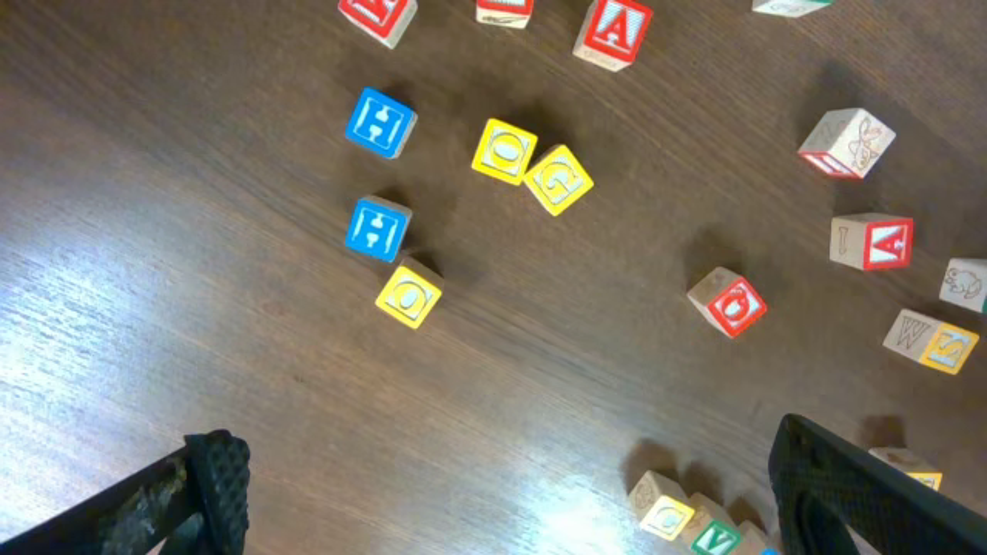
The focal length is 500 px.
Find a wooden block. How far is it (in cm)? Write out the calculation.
Position in the image: (848, 141)
Opposite edges: (819, 122), (873, 163)
Size in the image = √((873 - 819)² + (163 - 122)²) = 68 px
Actual size ≈ 4.0 cm
Distance from the camera = focal length · actual size / size in the image = 500 · 4.0 / 68 = 29.4 cm
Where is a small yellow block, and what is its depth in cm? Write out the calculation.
Position in the image: (505, 148)
Opposite edges: (494, 178), (514, 126)
Size in the image = √((514 - 494)² + (178 - 126)²) = 56 px
Actual size ≈ 3.1 cm
Distance from the camera = focal length · actual size / size in the image = 500 · 3.1 / 56 = 27.7 cm
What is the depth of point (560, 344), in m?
0.351
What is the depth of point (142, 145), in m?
0.307
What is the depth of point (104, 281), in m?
0.326
